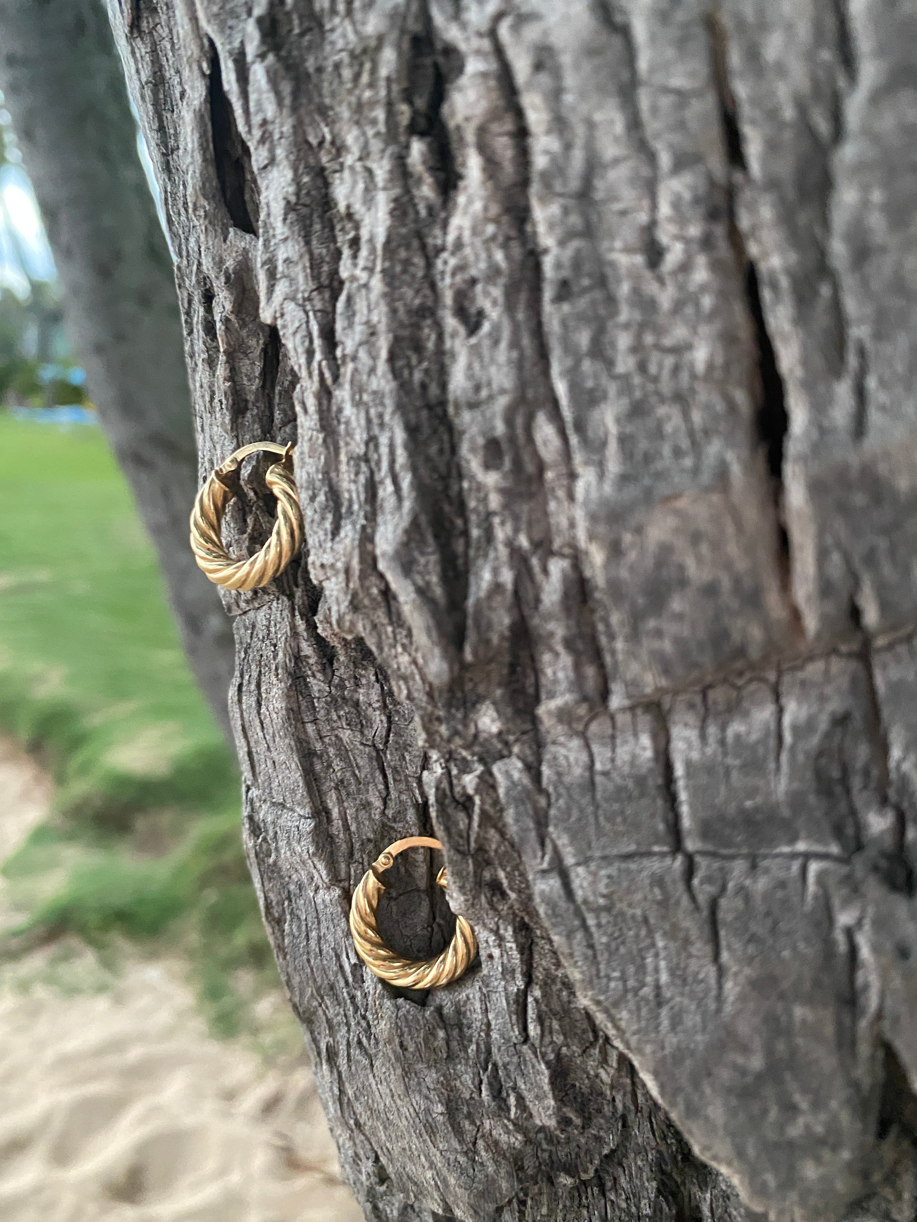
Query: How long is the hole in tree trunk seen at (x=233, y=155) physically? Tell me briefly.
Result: 2.9 centimetres, roughly.
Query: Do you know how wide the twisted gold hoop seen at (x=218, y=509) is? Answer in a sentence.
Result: That'd be about 1.7 centimetres.
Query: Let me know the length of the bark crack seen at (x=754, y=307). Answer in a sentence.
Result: My estimate is 7.6 centimetres.
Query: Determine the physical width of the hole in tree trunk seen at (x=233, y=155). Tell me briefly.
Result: Around 0.5 centimetres, I'd say.
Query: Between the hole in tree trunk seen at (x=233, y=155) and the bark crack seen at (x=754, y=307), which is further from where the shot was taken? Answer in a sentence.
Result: The hole in tree trunk is more distant.
